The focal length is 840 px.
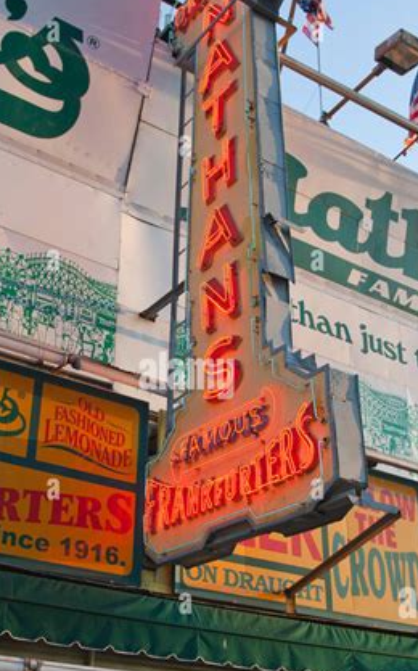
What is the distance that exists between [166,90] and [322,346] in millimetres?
3817

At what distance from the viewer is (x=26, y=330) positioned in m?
8.39

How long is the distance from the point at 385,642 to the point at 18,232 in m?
5.78

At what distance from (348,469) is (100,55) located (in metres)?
6.45

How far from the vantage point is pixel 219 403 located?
24.0 ft

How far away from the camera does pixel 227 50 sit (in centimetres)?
957

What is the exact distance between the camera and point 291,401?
6.56 metres

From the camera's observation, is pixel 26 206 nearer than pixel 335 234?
Yes

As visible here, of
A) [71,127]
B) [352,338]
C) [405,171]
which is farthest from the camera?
[405,171]

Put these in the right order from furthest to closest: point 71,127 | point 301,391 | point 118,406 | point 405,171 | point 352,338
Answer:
point 405,171 > point 352,338 > point 71,127 > point 118,406 > point 301,391

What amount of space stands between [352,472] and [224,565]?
281cm

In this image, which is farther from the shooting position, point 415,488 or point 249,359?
point 415,488

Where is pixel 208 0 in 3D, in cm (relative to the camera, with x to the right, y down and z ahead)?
(-2, -394, 1037)

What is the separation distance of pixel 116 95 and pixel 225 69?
4.88 feet

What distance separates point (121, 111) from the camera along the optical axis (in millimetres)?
10184

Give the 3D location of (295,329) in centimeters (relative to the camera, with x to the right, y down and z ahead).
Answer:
(111, -7, 1096)

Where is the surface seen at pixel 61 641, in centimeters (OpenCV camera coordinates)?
(-117, 243, 647)

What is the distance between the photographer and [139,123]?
34.0 ft

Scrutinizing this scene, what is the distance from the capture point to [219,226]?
838 cm

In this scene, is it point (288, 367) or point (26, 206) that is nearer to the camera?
point (288, 367)

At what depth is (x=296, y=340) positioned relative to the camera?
10.9 metres

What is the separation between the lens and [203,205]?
8.79 m

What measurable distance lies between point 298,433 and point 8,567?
2746mm
